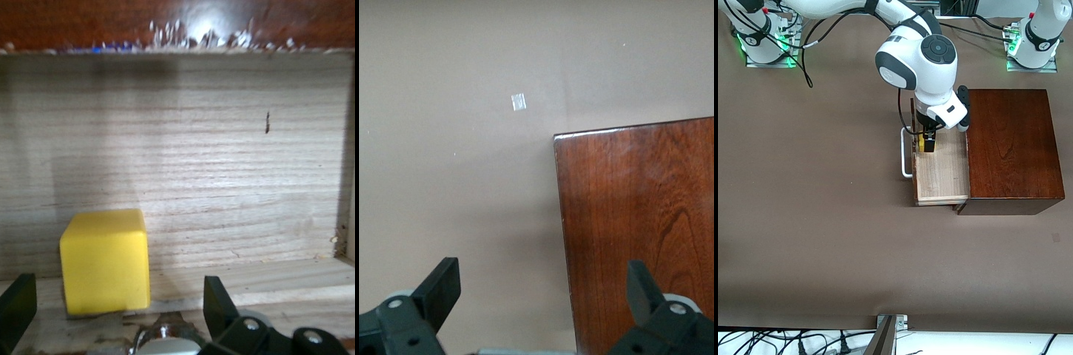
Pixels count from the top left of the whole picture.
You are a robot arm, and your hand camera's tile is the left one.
1. What lateral offset do the fingertips have to make up to be aligned with the yellow block near [105, 260] in centimeters?
0.9 to the left
2. camera view, up or down, to get the fingers pointed at the yellow block near [105, 260]
up
